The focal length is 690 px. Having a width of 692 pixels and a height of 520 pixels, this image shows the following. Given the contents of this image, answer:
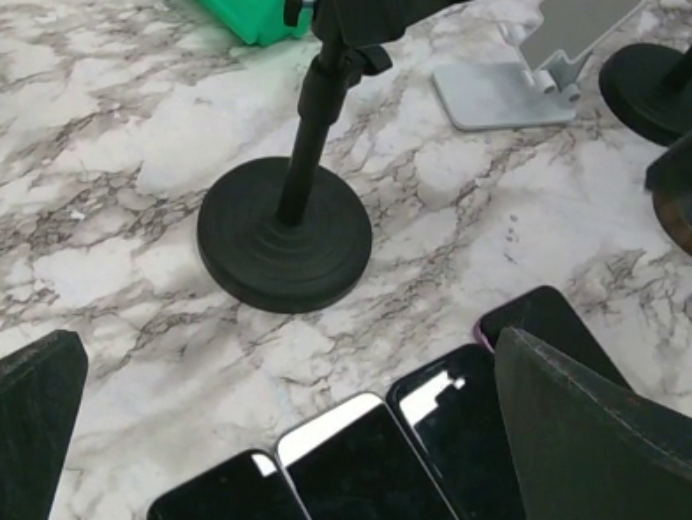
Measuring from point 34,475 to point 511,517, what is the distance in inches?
12.23

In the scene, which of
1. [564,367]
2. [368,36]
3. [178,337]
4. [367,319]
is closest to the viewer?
[564,367]

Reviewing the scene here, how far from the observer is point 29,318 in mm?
385

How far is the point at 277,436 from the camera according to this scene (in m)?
0.381

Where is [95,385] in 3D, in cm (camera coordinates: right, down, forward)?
(-13.7, 6.9, 37.3)

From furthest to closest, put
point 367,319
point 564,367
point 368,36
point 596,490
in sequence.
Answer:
point 367,319 > point 368,36 > point 564,367 > point 596,490

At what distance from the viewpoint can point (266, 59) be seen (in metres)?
0.531

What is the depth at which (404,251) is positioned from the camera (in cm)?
46.5

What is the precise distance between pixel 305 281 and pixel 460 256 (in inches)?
4.55

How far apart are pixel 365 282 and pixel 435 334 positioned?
0.180 ft

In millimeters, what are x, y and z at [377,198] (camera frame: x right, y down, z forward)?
(22, -43, 483)

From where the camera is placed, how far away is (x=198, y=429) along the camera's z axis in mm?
374

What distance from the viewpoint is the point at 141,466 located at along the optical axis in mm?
357

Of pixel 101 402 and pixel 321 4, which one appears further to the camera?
pixel 101 402

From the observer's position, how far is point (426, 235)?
476 mm

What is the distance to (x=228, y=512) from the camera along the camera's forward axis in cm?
34.7

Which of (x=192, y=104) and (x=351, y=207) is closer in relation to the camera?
(x=351, y=207)

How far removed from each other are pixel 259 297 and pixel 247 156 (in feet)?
0.379

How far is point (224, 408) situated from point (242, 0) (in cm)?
29.4

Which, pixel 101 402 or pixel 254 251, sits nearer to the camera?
pixel 101 402

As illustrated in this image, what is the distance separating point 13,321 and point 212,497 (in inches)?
5.95

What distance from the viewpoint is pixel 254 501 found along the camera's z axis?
352 millimetres

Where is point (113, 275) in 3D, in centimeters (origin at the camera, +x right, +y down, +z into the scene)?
(-14.0, 1.0, 40.9)
